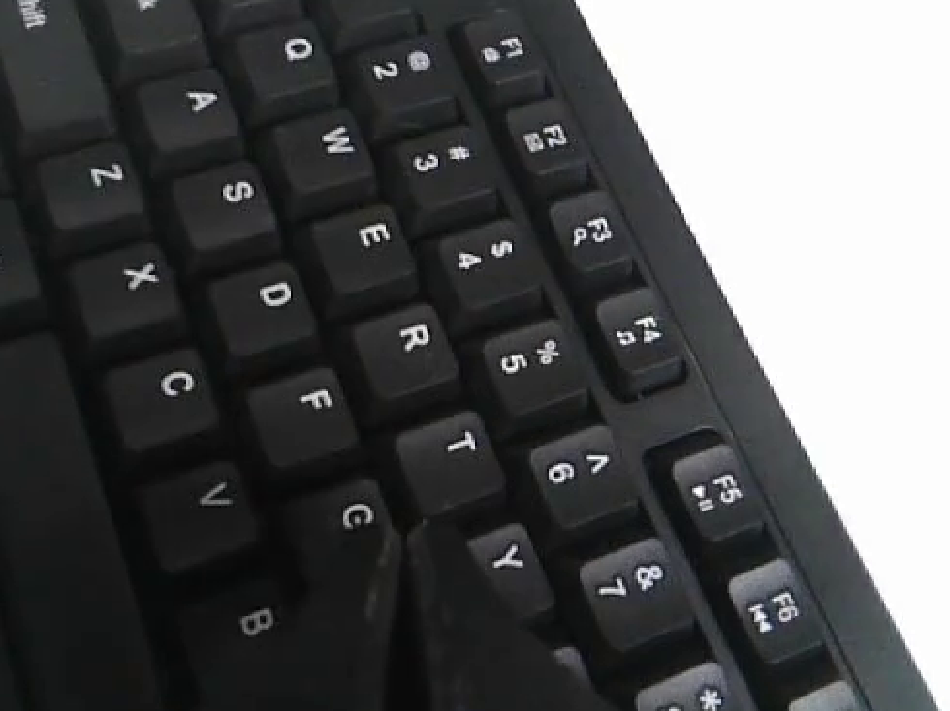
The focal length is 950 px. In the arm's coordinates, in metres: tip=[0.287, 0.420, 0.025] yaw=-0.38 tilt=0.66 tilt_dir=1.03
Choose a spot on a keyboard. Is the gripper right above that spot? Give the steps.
Keyboard: at (233, 260)
Spot straight below the gripper: (382, 647)
Offset right in the picture ~ -0.025 m
Offset up in the picture ~ 0.060 m
Picture right, in the arm's axes = (cos(yaw), sin(yaw)) = (cos(-0.38), sin(-0.38)) = (0.929, -0.371)
Picture up, in the arm's axes = (-sin(yaw), cos(yaw)) = (0.371, 0.929)
Move = offset right * picture right + offset up * picture up = -0.025 * (0.929, -0.371) + 0.060 * (0.371, 0.929) = (-0.001, 0.065) m
Goal = tip + move = (0.287, 0.420) + (-0.001, 0.065) = (0.286, 0.485) m
Length of the move = sqrt((-0.001)**2 + 0.065**2) = 0.065 m
Lined up (within 0.02 m)? 0.065 >= 0.02, so no
